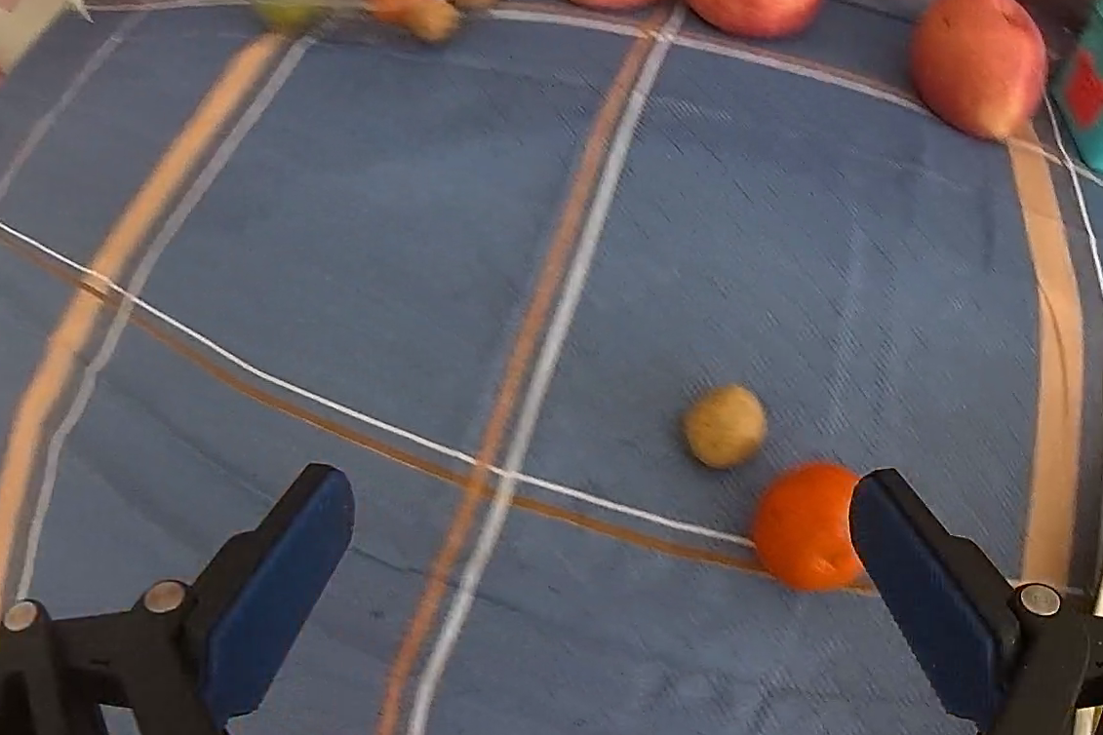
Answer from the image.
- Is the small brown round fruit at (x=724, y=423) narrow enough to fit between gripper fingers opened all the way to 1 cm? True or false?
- False.
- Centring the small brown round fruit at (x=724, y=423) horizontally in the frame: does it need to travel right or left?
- Left.
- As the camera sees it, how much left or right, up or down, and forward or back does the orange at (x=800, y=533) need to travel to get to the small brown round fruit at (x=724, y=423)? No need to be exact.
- Left by 2 cm, then up by 3 cm, then forward by 3 cm.
